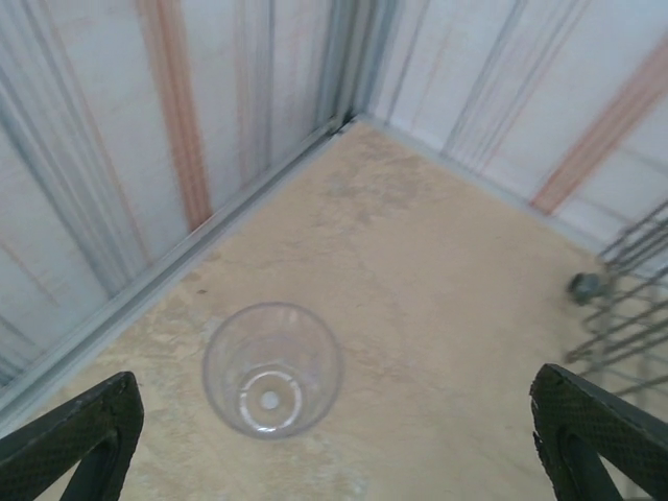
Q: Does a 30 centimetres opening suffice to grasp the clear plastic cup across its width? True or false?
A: true
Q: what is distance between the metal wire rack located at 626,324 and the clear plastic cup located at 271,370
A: approx. 34.7 centimetres
